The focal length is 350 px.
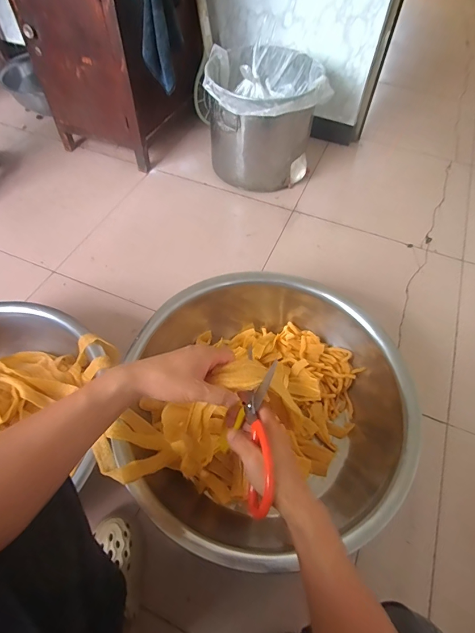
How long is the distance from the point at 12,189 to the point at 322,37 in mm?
1336

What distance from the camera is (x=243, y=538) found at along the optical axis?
770 mm

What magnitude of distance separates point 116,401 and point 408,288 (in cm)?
106.0

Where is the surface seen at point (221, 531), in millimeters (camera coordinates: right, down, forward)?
(-34, 471, 769)

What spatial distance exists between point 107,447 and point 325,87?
1.245 m

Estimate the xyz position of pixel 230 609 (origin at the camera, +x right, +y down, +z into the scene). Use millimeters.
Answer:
(-14, 562, 673)

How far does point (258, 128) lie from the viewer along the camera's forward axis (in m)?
1.179

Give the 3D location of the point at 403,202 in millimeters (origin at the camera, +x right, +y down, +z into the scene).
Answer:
(680, -466, 1438)

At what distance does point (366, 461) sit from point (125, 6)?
1377 mm

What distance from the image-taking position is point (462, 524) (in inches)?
30.22

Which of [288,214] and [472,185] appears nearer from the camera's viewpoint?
[288,214]

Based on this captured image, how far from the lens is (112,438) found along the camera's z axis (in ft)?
2.186

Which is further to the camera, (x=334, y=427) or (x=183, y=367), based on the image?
(x=334, y=427)

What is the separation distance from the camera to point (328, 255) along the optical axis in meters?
1.236

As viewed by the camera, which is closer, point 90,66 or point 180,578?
point 180,578

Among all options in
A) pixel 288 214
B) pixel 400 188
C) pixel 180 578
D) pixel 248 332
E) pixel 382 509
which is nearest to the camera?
pixel 382 509

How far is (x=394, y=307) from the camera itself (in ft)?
3.643

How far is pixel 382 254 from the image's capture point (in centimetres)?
125.0

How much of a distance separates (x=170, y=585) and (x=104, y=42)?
145.4 cm

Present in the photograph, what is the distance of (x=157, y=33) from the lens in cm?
106.2

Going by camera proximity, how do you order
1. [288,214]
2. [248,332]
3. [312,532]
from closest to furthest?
[312,532] < [248,332] < [288,214]

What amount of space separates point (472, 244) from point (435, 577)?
3.656ft

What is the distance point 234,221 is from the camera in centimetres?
130.4
